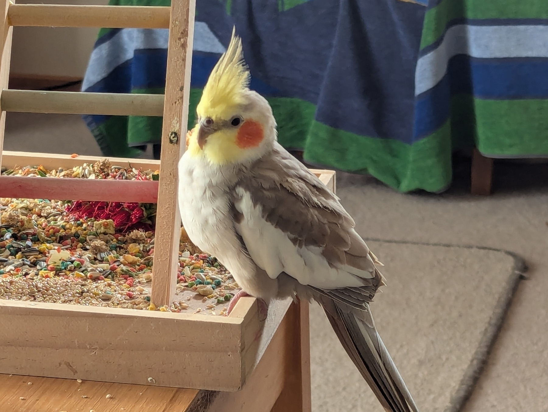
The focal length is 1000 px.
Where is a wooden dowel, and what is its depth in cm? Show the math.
Location: (87, 16)
Endpoints: (8, 14), (169, 17)
Span in pixels = sqrt((169 - 8)^2 + (17 - 14)^2) = 161 px
Actual span: about 10.0 cm
Depth = focal length * actual span / span in pixels = 1000 * 10.0 / 161 = 62.1 cm
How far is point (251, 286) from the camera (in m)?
0.577
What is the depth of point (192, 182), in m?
0.572
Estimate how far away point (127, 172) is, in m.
0.753
